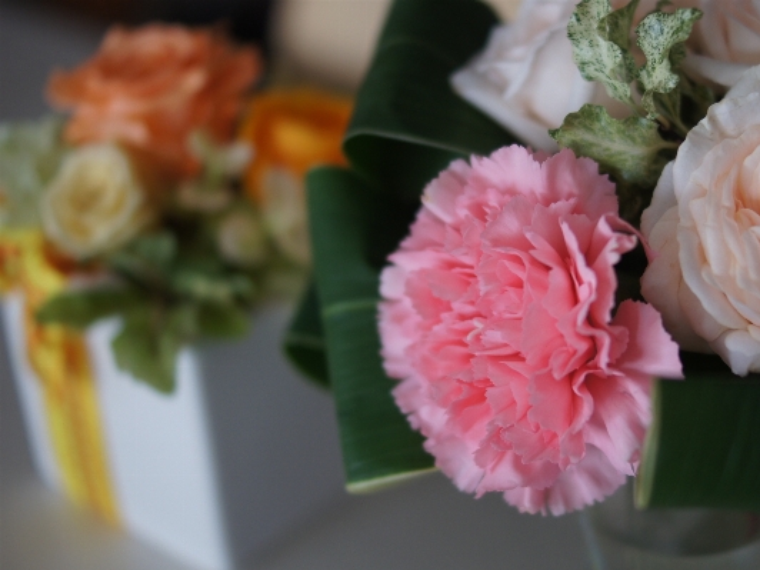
Question: The pink carnation — depth? Tell me briefly.
Answer: 25.0 centimetres from the camera.

Question: The orange flower at (157, 92) — depth? Tell me briefly.
Answer: 39.2 centimetres from the camera.

Question: The green leaf at (356, 332) — depth? Tell me briefly.
Answer: 31.4 centimetres from the camera.

Question: The cream rose at (95, 202) — depth? Tell me briefly.
Answer: 37.8 centimetres from the camera.

Question: Point (132, 305) — depth? Tell me briefly.
Answer: 37.7 centimetres from the camera.

Question: Point (667, 305) — depth? Tell me briefly.
Answer: 25.3 centimetres from the camera.

Question: How far back from the lens is point (49, 152)? Tell me briefly.
Answer: Approximately 40.2 centimetres.

